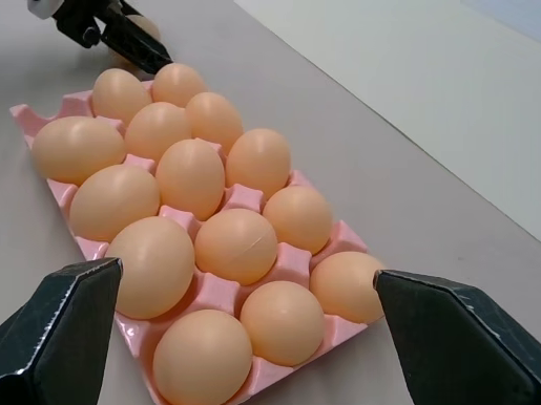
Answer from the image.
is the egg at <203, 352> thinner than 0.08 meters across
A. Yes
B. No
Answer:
A. Yes
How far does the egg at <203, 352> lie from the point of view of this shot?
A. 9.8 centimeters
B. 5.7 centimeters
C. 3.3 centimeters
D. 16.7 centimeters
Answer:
D. 16.7 centimeters
